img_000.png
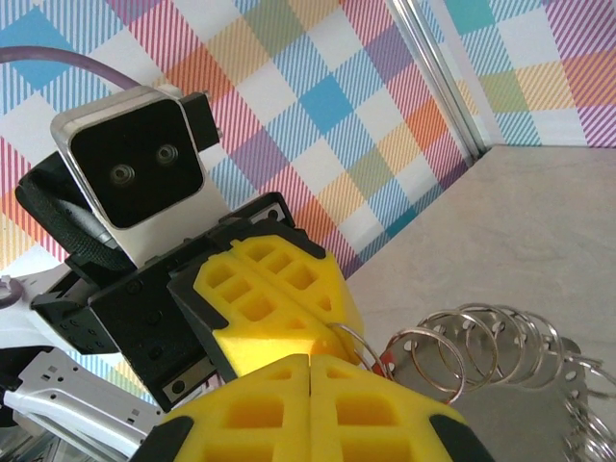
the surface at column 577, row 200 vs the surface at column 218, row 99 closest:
surface at column 577, row 200
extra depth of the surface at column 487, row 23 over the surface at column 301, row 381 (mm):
575
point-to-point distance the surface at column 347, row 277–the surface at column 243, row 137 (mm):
383
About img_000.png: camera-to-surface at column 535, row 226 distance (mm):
584
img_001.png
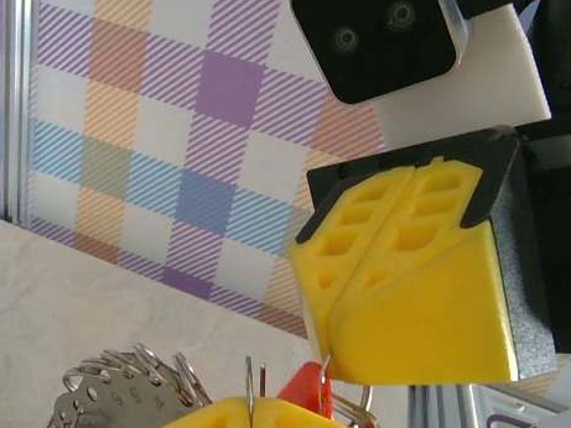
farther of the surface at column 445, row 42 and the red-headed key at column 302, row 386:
surface at column 445, row 42
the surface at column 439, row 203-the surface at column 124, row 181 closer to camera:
surface at column 439, row 203
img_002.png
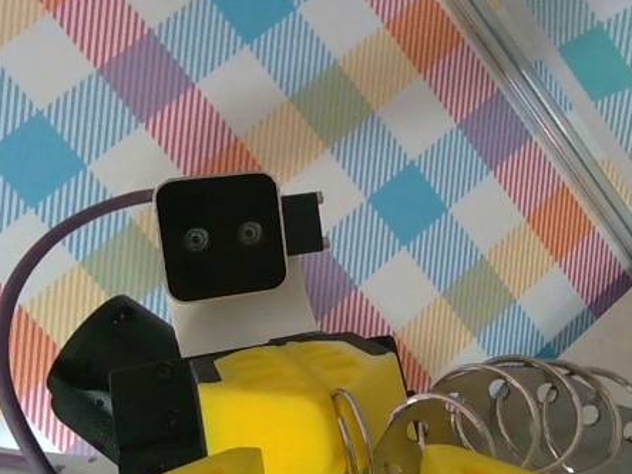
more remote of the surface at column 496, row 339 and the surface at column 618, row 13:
surface at column 496, row 339
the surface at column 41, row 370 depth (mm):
714
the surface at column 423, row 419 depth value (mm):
114
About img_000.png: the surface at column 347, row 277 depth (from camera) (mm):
859
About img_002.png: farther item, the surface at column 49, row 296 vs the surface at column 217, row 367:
surface at column 49, row 296
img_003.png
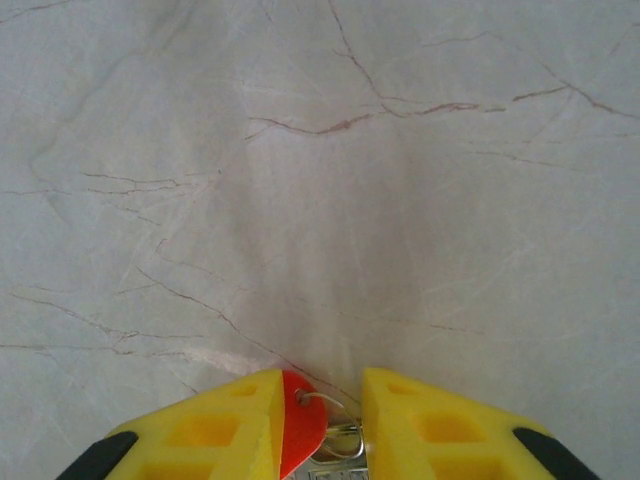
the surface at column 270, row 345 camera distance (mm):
99
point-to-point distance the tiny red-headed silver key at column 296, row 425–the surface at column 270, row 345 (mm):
20
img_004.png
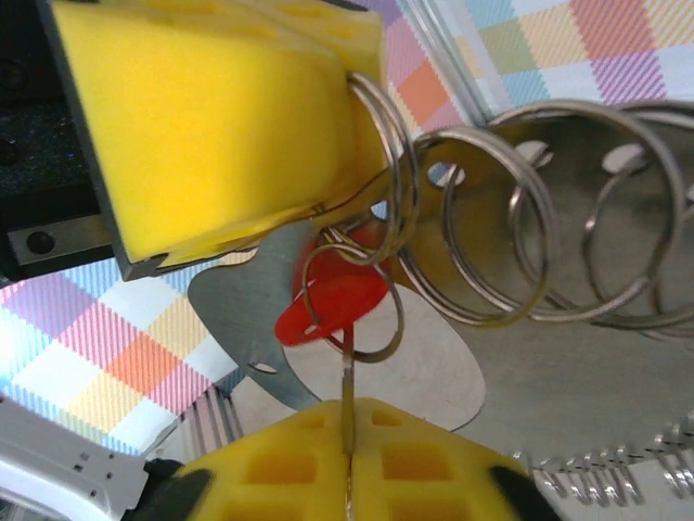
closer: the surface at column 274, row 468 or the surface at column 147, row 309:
surface at column 274, row 468
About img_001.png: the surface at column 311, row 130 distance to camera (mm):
677
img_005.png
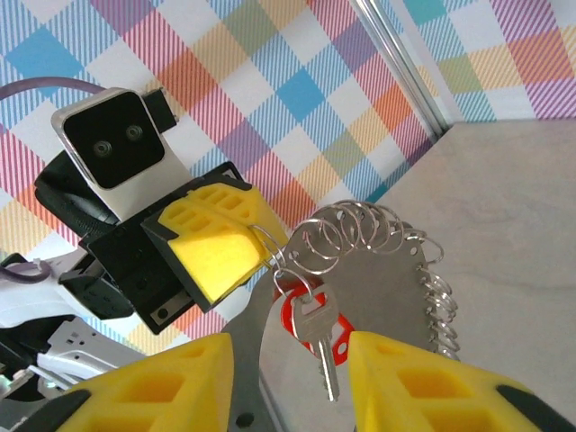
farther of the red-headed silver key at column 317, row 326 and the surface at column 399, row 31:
surface at column 399, row 31
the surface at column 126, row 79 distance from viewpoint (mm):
673
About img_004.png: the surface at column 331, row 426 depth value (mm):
78
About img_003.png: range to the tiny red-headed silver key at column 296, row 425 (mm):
95
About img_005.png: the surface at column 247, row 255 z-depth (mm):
145
